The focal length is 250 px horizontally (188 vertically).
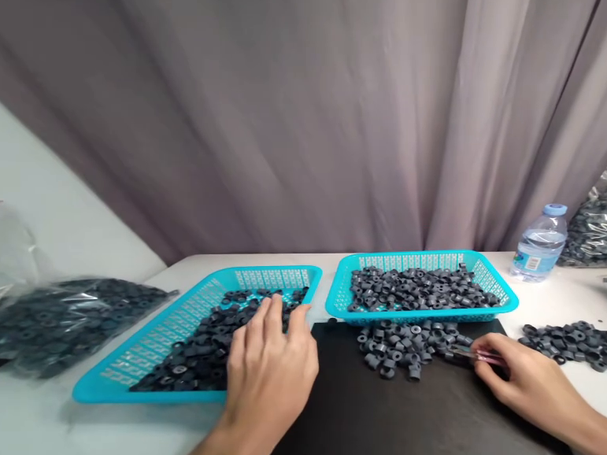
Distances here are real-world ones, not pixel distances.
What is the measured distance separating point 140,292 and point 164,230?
9.74 inches

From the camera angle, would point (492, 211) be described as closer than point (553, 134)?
No

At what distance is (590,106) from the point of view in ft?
0.943

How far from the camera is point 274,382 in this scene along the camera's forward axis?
22.8cm

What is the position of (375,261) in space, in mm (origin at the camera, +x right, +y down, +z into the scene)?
(139, 88, 486)

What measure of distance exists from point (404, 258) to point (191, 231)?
1.691 feet

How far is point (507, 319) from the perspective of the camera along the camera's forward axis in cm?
29.6

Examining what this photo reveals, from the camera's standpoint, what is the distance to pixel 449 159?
39.5 centimetres

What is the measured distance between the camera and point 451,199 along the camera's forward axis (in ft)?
1.455

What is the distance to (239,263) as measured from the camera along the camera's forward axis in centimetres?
71.8

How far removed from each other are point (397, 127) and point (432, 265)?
334mm

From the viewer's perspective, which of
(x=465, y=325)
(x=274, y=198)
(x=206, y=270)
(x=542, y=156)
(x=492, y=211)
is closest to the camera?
(x=465, y=325)

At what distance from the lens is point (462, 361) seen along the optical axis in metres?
0.252

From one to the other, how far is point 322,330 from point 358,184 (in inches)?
14.28

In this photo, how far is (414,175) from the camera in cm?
45.5

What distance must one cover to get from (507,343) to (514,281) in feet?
0.777

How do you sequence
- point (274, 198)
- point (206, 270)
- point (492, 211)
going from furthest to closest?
point (206, 270)
point (274, 198)
point (492, 211)

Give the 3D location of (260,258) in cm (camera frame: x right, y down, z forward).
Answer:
(-10.3, 10.7, 70.5)

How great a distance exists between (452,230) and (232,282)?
47.3cm

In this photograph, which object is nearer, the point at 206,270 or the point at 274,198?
the point at 274,198

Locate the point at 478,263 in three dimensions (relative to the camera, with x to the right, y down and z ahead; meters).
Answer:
(0.319, 0.086, 0.392)

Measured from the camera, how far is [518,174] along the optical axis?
1.267 feet
